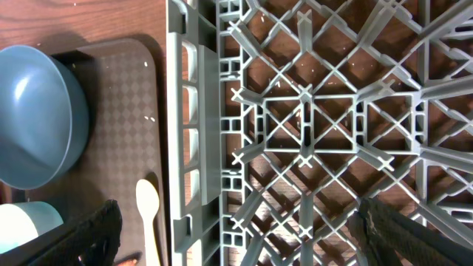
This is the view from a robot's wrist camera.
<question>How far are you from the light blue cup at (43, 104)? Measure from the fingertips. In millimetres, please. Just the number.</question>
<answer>427</answer>
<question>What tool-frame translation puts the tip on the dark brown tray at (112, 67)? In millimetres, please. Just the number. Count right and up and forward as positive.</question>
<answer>[-175, 14, 273]</answer>
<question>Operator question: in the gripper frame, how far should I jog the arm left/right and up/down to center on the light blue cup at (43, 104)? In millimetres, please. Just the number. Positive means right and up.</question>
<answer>[-309, -47]</answer>
